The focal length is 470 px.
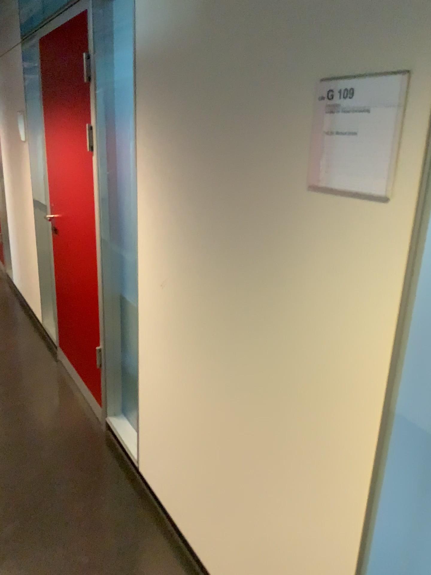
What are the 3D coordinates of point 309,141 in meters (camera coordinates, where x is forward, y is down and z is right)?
(1.02, -0.30, 0.21)

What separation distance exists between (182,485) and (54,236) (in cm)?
199

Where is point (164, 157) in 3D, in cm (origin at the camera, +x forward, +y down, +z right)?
(164, -43, -18)

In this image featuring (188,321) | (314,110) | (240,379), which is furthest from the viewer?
(188,321)

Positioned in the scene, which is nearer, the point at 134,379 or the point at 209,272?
the point at 209,272

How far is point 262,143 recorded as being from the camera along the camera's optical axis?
1.16 meters

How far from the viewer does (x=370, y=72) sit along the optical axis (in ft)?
2.83

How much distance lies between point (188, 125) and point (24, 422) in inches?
79.2

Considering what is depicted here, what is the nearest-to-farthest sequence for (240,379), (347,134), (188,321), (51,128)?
(347,134) < (240,379) < (188,321) < (51,128)

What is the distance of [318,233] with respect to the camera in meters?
1.03

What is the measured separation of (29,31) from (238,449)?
301 centimetres

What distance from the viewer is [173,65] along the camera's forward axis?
1511 millimetres

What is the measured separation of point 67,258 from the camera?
2.76 meters

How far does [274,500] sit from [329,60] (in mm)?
1104

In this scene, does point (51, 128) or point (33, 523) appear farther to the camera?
point (51, 128)

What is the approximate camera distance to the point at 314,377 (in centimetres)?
110

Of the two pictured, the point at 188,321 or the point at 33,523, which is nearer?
the point at 188,321

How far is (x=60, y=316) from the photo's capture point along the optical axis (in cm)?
303

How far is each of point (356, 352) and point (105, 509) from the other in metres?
1.60

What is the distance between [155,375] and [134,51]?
1.24 metres

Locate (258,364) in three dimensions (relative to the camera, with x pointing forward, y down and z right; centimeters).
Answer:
(129, 23, 12)

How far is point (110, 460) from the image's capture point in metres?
2.40

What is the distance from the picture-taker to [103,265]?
8.02ft
